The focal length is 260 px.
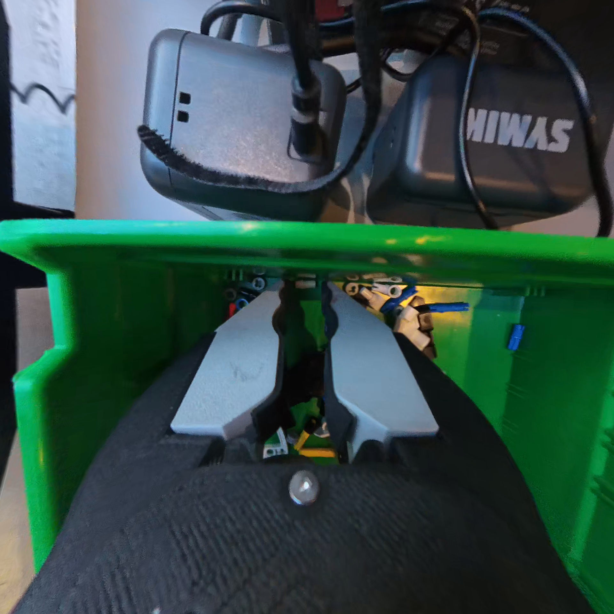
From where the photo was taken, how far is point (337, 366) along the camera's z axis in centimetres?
8.0

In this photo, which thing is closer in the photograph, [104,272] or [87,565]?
[87,565]

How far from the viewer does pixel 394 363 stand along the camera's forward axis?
0.082 metres

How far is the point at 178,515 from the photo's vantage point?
0.151 ft

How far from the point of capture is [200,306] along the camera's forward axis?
12.7 centimetres

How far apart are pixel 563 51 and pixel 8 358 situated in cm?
30.6

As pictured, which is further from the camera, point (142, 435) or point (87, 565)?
point (142, 435)

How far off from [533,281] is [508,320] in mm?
79

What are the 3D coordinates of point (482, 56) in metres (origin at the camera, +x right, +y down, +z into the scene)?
(0.078, -0.111, 0.115)

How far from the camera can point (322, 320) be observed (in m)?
0.158

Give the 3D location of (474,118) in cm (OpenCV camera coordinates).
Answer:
(5.9, -6.6, 9.1)

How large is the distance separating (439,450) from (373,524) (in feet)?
0.079

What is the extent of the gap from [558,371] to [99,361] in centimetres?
20.1

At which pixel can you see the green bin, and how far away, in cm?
(99, 315), 7.4 cm

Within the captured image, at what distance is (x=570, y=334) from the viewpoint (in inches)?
5.09

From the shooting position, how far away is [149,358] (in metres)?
0.094

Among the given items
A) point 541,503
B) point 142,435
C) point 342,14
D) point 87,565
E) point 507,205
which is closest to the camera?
point 87,565

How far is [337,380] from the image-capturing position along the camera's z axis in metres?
0.076
